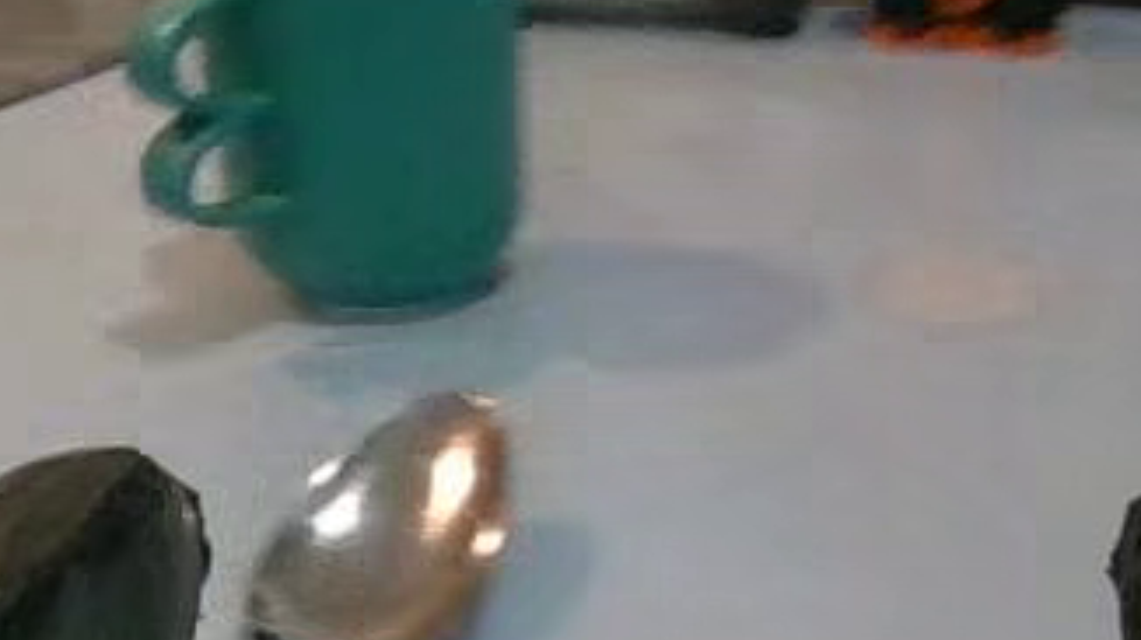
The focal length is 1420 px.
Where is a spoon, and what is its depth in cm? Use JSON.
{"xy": [372, 578], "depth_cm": 22.7}
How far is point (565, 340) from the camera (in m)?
0.343
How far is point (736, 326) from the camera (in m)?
0.350
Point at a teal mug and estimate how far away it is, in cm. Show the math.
Position in the image: (383, 124)
Edges: (163, 101), (516, 95)
Size in pixels = √((516 - 163)² + (101 - 95)²) = 353 px
True size ≈ 8.2 cm
Distance = focal length · true size / size in pixels = 1420 · 8.2 / 353 = 33.0 cm
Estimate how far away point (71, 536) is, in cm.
8.1
